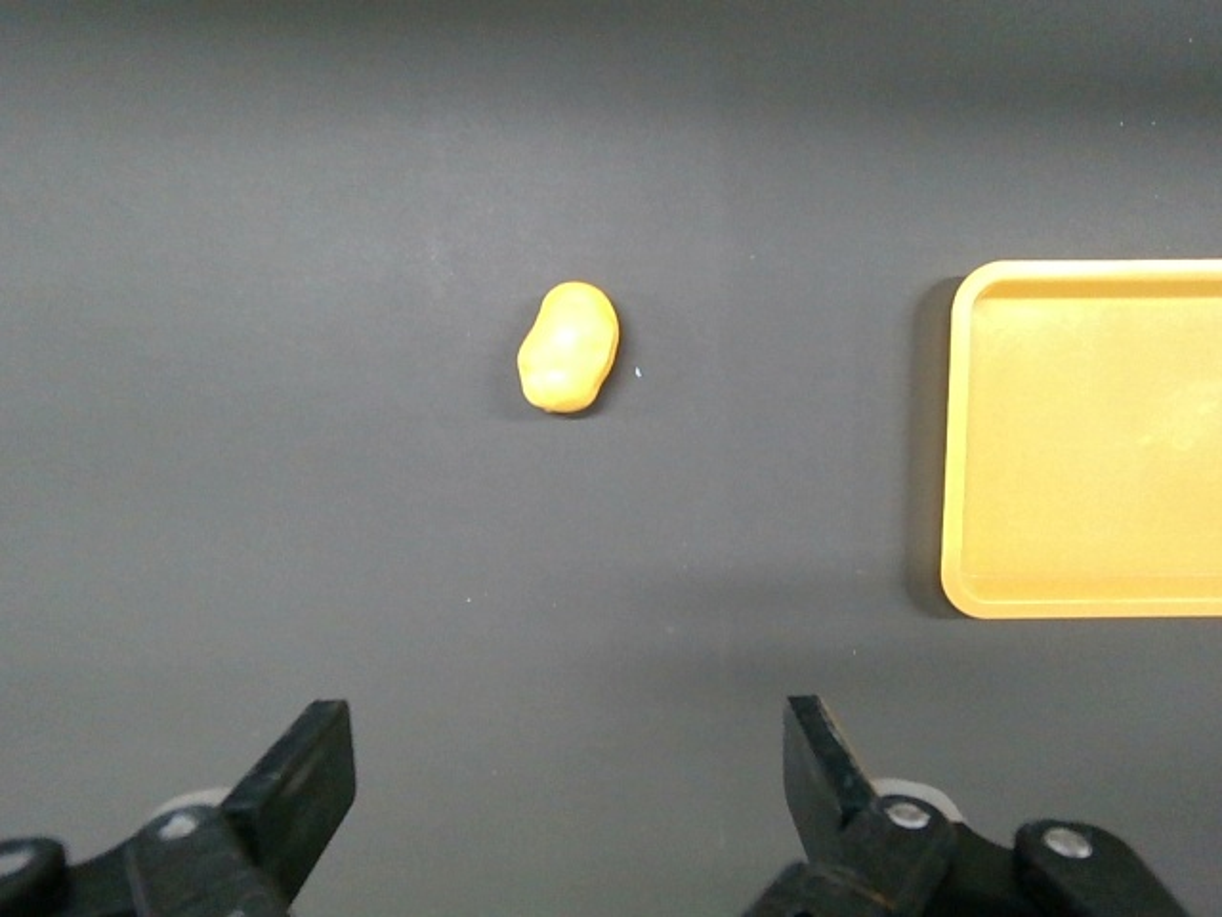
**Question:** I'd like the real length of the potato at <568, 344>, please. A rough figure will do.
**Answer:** 4 inches

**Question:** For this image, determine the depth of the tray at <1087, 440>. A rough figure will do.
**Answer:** 22 inches

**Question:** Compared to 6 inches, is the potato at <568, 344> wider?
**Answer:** no

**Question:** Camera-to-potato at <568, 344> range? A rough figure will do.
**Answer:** 20 inches

